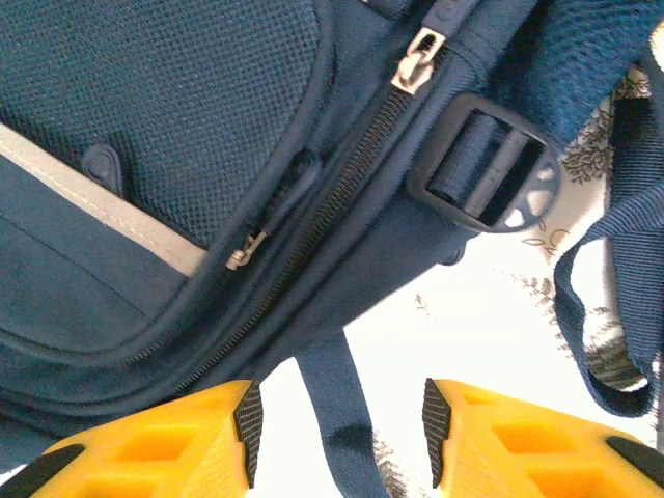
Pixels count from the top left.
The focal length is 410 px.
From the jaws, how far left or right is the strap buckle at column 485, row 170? Estimate: 0.040 meters right.
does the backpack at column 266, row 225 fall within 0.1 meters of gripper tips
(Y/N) Y
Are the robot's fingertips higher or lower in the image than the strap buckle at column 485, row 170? In the image, the robot's fingertips appear lower than the strap buckle at column 485, row 170.
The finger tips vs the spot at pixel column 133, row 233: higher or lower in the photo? In the photo, the finger tips appear lower than the spot at pixel column 133, row 233.
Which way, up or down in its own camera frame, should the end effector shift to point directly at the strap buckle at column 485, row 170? Up, in the image.
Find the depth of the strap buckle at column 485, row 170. Roughly 0.113 meters.
